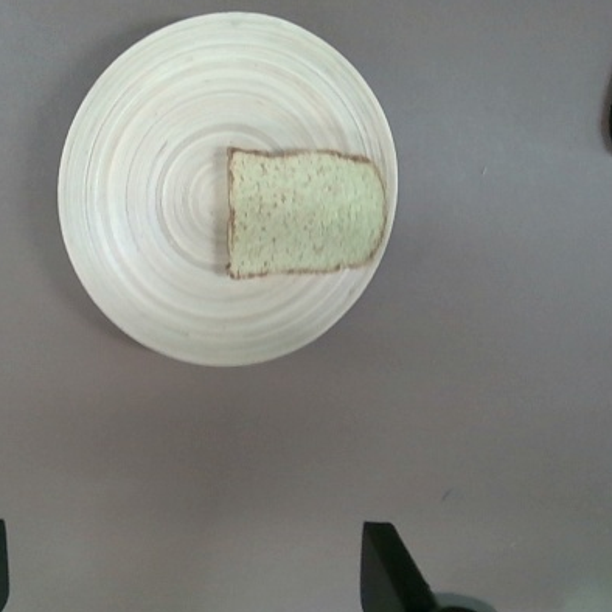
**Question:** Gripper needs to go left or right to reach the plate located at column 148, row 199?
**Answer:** Left

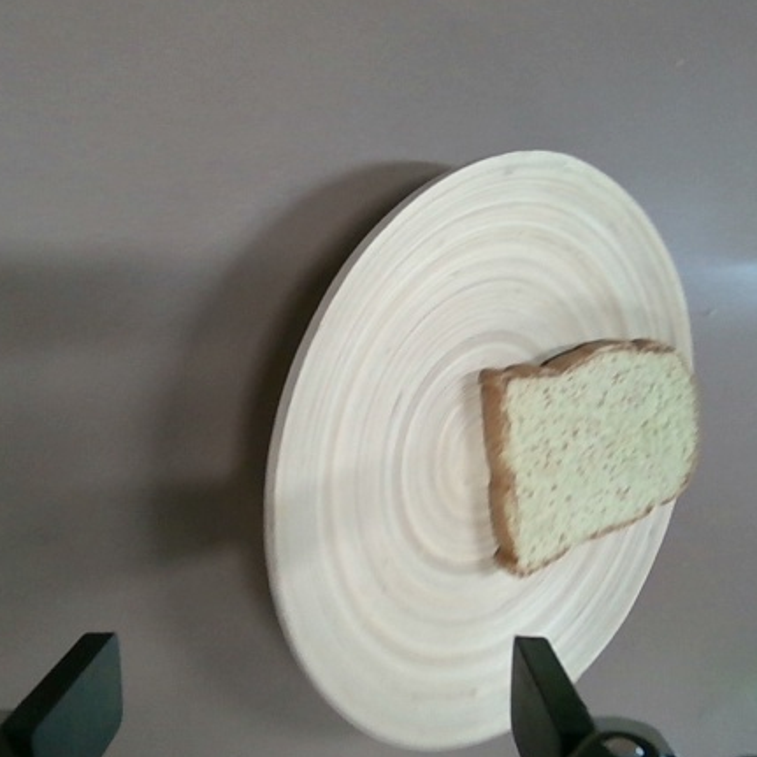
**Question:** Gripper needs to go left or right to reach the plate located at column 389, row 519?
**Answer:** Right

